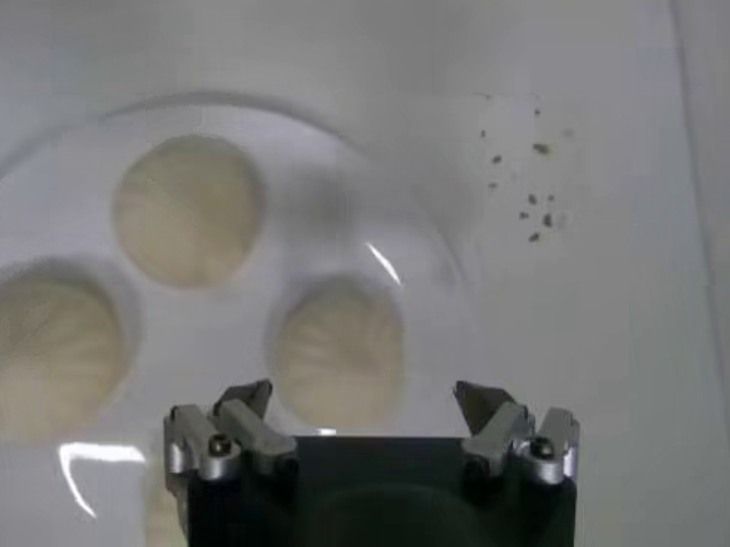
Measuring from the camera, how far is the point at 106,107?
29.2 cm

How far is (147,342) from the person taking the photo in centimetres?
28.2

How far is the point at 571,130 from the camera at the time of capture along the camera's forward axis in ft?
1.298

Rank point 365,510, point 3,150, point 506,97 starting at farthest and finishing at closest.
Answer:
point 506,97
point 3,150
point 365,510

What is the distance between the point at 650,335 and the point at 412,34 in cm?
30.0

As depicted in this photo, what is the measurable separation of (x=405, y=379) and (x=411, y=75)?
0.218m

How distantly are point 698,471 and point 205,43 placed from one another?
0.489 metres

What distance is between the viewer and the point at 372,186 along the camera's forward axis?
313 mm

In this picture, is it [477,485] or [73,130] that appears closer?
[477,485]

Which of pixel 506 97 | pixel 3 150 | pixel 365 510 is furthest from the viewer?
pixel 506 97

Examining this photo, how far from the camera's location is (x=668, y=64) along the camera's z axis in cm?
43.1

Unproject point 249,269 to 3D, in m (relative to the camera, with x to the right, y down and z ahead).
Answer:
(-0.074, -0.002, 0.305)

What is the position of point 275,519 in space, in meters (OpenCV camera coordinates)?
(-0.024, 0.066, 0.128)

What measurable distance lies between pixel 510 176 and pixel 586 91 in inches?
4.18

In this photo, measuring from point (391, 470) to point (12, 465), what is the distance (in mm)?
225

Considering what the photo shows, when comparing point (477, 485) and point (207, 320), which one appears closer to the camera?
point (477, 485)

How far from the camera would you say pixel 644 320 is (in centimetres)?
39.8

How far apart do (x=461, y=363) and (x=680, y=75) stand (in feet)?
1.072

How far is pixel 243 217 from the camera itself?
300 millimetres

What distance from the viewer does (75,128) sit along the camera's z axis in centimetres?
28.6

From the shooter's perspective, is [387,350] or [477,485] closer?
[477,485]

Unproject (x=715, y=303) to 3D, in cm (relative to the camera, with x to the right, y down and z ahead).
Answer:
(29.5, 2.6, 42.1)

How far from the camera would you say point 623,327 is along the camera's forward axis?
0.392 meters
